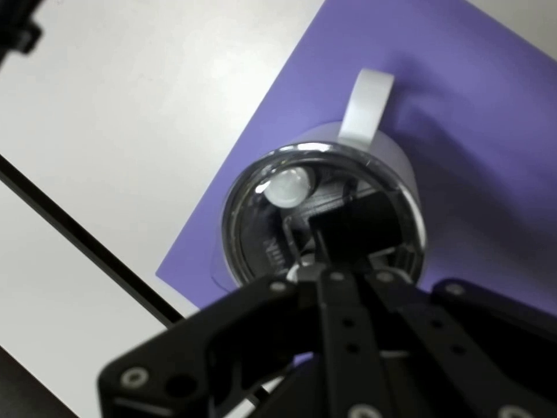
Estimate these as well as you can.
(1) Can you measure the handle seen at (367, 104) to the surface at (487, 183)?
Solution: Looks like 11.3 centimeters.
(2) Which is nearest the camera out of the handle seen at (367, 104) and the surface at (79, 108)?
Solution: Should be the handle seen at (367, 104).
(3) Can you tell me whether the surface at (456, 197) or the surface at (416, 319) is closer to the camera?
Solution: Pretty sure it's the surface at (416, 319).
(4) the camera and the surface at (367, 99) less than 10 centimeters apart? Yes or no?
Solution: No
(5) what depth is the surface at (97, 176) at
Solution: Around 31.6 centimeters.
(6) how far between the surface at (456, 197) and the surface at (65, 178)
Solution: Estimated: 27.9 centimeters.
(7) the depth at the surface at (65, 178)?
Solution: It's about 32.5 centimeters away.
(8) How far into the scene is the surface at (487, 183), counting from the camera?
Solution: It's roughly 24.6 centimeters from the lens.
